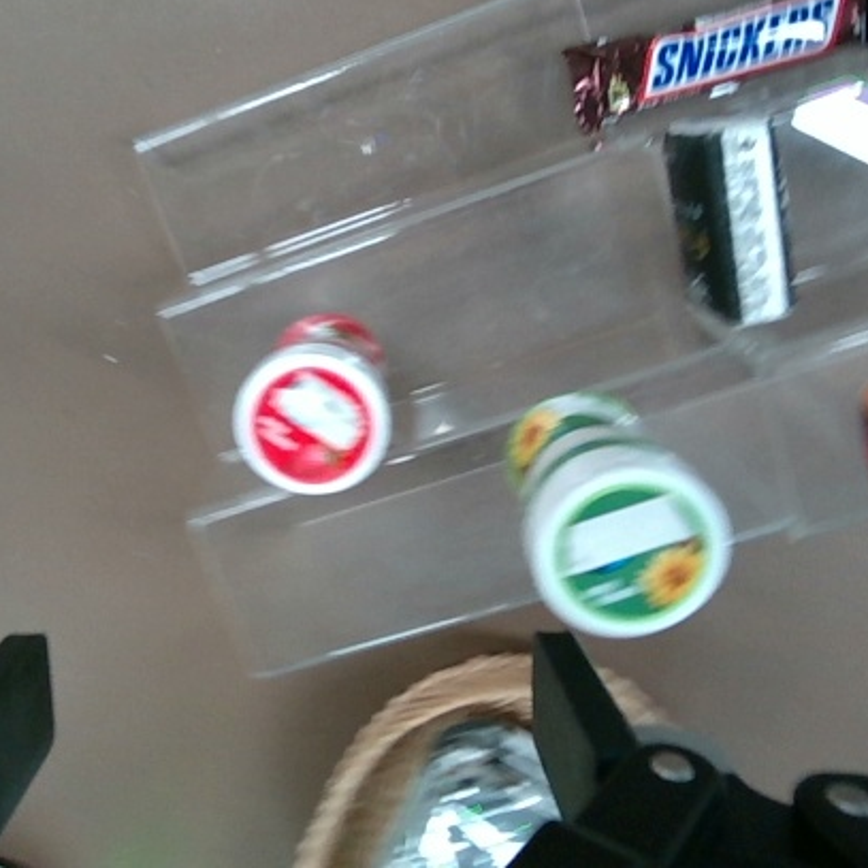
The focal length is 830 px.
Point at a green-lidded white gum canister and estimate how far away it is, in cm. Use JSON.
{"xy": [623, 527], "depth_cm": 23.4}
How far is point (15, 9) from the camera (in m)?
0.433
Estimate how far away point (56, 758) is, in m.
0.545
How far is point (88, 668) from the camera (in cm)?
52.7
